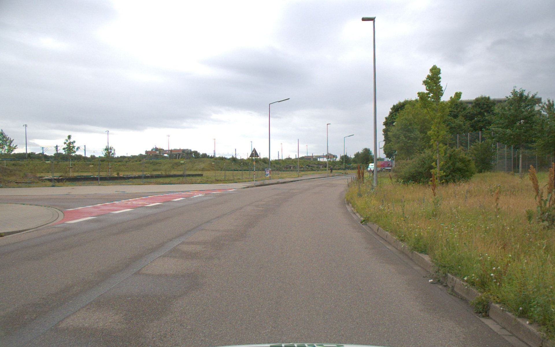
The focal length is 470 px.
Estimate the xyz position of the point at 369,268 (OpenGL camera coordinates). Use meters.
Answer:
(1.27, -1.35, -6.75)

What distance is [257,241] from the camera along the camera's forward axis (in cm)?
901

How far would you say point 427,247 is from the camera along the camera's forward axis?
756 centimetres

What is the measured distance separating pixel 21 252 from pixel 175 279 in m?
3.57

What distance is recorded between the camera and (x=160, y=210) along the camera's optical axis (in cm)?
1550

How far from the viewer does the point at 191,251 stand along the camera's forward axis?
7.94 m

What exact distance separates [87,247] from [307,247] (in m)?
3.89

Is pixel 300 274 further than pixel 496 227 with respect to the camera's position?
No

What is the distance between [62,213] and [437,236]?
37.7 feet

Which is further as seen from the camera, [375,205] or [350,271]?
[375,205]

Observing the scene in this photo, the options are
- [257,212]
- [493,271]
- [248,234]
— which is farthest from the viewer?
[257,212]

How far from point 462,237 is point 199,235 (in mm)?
5304

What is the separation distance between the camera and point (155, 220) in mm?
12347

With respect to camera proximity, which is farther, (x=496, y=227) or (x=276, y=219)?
(x=276, y=219)

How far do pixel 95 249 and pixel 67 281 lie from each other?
2285 millimetres

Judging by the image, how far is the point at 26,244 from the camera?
28.5ft

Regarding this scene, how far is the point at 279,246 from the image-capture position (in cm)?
850

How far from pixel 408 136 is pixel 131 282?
166 ft

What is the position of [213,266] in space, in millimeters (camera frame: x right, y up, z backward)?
(-990, -1315, -6729)

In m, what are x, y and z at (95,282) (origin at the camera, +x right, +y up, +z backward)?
(-2.32, -1.32, -5.81)

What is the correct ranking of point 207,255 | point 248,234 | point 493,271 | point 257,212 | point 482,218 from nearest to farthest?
point 493,271
point 207,255
point 482,218
point 248,234
point 257,212

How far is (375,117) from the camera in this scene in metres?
22.1

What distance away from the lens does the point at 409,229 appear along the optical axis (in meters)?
8.76
